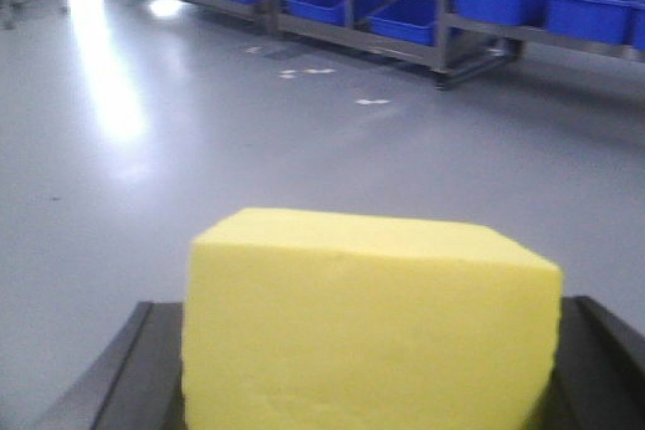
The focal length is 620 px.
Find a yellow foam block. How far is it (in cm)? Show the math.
Pixel: (367, 357)
Opposite edges: (182, 350), (556, 350)
Span in pixels = 556 − 182 = 374 px
Real span ≈ 5.5 cm
Distance from the camera = focal length × real span / span in pixels = 620 × 5.5 / 374 = 9.1 cm
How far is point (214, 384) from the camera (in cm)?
9.0
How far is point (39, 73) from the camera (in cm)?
321.6
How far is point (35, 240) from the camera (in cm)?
188.7
